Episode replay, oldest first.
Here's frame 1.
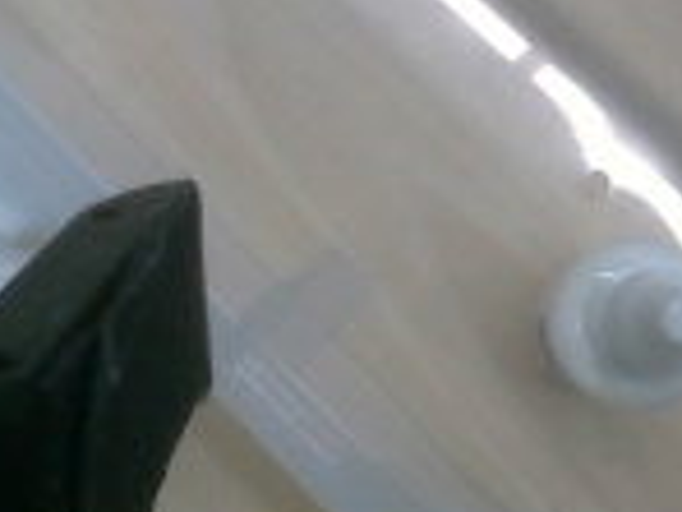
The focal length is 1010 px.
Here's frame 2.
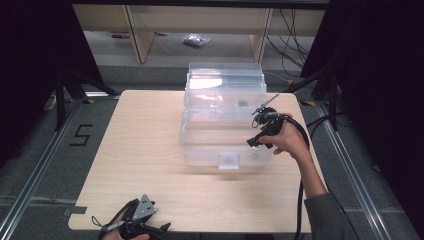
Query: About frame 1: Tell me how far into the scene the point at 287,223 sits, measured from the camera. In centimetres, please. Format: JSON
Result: {"answer_cm": 23.7}
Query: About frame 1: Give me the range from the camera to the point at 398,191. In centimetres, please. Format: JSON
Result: {"answer_cm": 23.5}
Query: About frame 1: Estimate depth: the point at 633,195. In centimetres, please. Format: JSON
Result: {"answer_cm": 22.9}
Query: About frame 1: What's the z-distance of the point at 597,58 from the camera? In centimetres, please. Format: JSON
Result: {"answer_cm": 23.2}
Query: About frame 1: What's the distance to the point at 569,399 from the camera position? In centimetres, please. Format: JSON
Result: {"answer_cm": 22.8}
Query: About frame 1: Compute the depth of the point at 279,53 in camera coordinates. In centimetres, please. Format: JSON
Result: {"answer_cm": 24.0}
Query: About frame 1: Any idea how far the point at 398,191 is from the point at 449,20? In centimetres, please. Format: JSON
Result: {"answer_cm": 4.3}
